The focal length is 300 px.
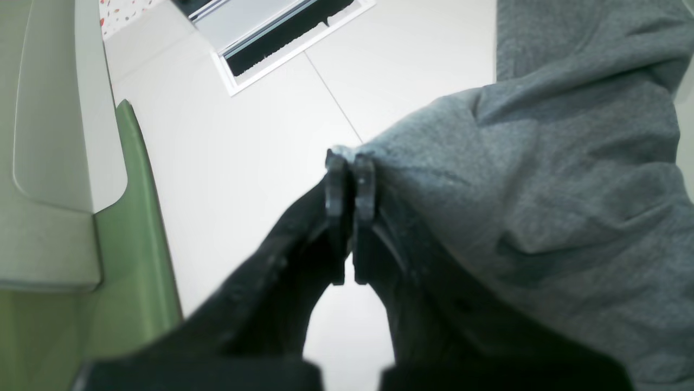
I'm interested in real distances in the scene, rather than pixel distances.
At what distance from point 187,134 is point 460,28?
40.8cm

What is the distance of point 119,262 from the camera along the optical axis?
1.315 ft

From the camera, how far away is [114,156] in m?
0.465

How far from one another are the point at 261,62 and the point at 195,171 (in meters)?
0.190

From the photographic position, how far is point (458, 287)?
2.46 inches

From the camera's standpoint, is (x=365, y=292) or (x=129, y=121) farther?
(x=129, y=121)

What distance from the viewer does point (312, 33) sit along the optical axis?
436 mm

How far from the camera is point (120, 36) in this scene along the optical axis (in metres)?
0.574

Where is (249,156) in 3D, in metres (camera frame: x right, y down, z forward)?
(-0.139, -0.057, 0.398)

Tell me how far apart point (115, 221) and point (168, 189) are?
94mm

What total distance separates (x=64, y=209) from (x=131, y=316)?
183 mm

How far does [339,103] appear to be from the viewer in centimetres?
38.7

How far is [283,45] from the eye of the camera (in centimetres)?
44.4

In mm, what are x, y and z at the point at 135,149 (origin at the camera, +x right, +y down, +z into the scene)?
(-339, -77, 456)

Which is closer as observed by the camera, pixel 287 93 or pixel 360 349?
pixel 360 349

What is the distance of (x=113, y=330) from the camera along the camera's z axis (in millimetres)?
372

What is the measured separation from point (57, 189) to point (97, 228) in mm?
73

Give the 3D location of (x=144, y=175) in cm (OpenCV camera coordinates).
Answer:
(-30.9, -3.4, 43.4)

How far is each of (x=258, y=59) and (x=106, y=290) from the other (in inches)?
15.36

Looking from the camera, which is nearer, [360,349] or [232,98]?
[360,349]

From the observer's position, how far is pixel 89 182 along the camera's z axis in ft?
1.508
